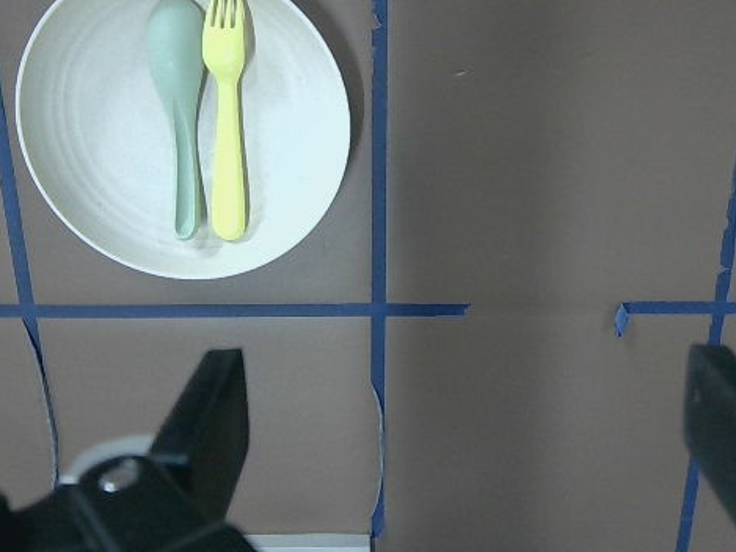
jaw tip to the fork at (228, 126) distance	33.0 cm
